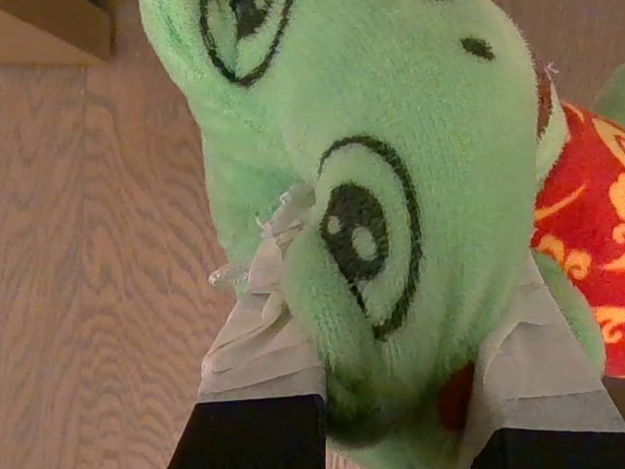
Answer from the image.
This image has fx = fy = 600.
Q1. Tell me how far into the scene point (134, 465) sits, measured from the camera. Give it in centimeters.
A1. 58.5 cm.

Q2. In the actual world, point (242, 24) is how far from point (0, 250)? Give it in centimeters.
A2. 54.0 cm.

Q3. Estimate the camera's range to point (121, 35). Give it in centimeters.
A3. 53.9 cm.

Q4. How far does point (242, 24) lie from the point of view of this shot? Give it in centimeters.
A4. 11.2 cm.

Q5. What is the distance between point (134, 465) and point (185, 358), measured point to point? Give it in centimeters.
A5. 12.1 cm.

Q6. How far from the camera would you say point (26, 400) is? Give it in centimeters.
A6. 58.5 cm.

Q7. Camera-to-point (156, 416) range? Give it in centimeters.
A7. 57.7 cm.

